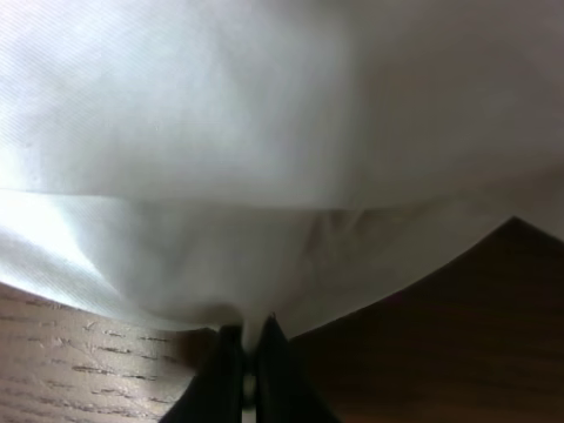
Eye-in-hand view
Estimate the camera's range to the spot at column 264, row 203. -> 9.7 centimeters
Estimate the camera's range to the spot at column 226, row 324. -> 9.3 centimeters
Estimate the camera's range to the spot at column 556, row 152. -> 9.8 centimeters
